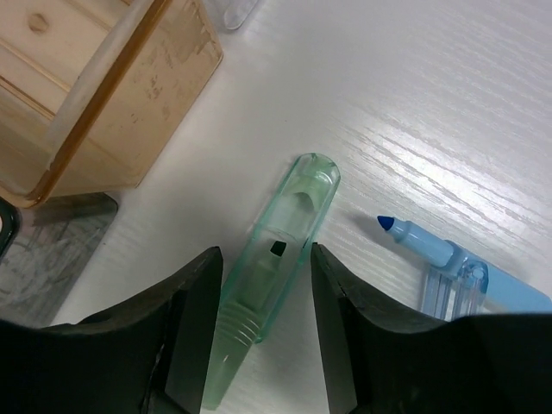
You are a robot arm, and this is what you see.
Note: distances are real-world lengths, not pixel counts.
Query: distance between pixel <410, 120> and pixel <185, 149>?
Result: about 0.098 m
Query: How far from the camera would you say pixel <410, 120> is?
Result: about 0.143 m
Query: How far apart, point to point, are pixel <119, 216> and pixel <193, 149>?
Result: about 0.046 m
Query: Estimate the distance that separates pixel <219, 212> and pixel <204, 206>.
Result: about 0.007 m
